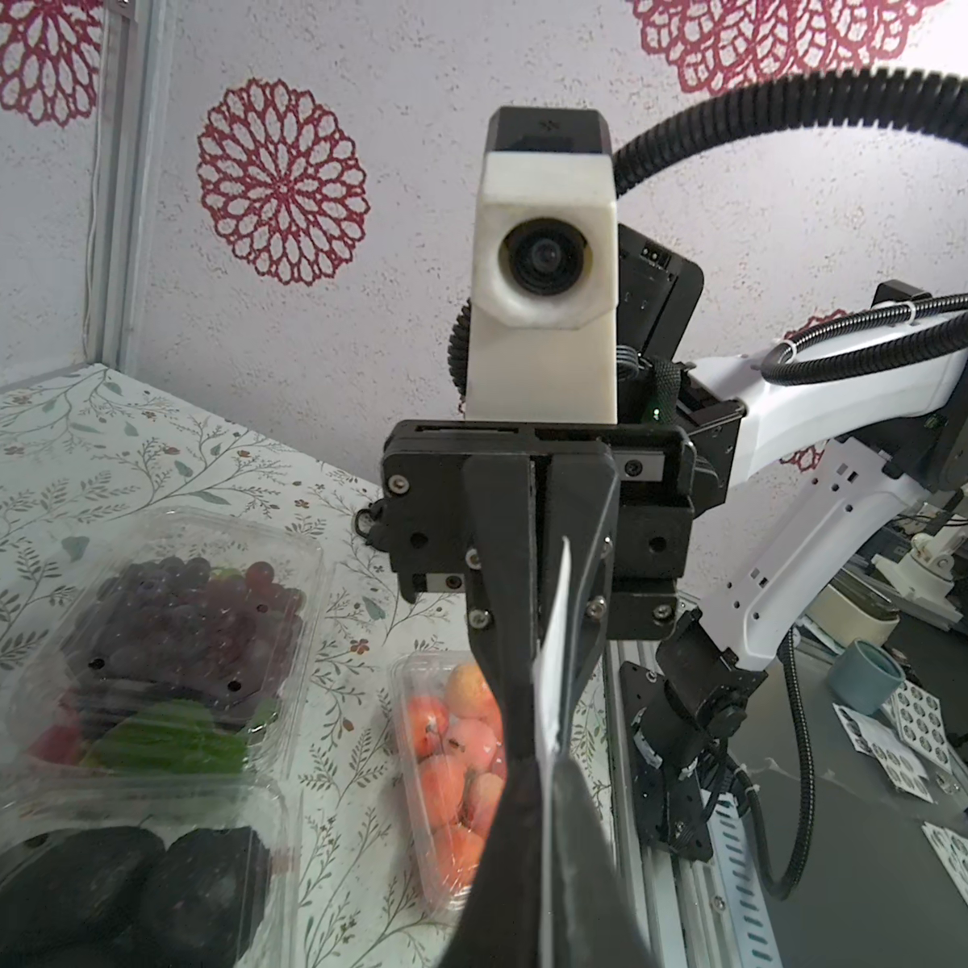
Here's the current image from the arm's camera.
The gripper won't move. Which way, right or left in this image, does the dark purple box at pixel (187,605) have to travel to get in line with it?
Right.
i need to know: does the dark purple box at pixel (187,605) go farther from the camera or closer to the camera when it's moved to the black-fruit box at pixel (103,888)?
Closer.
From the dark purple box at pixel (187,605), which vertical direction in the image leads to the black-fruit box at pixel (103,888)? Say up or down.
Down.
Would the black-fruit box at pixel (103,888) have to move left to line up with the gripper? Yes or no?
No.
